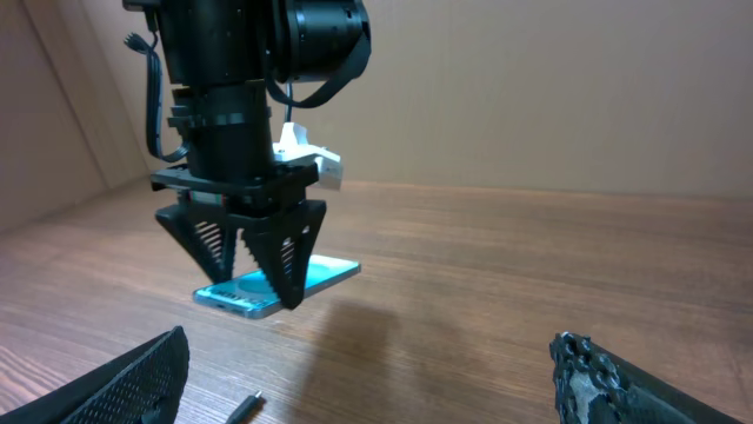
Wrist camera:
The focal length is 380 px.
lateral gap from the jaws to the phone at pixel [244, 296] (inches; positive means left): 3.6
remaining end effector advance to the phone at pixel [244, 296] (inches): 5.8
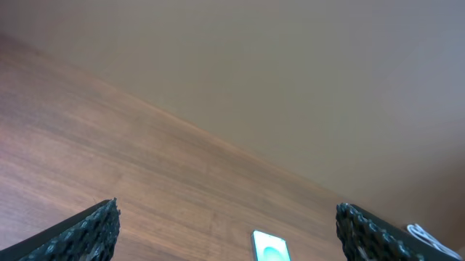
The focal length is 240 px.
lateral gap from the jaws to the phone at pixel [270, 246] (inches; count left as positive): -2.5
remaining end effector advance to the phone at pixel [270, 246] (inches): 7.8
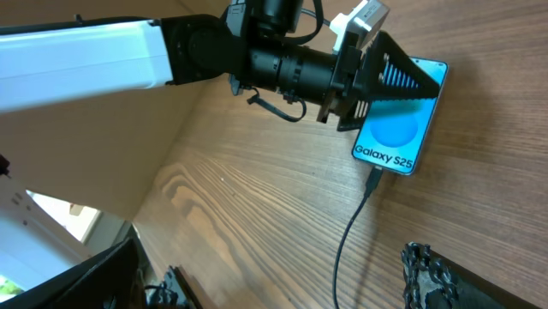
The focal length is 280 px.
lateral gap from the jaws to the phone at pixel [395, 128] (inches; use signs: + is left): -5.7
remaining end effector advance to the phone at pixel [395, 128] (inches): 9.5
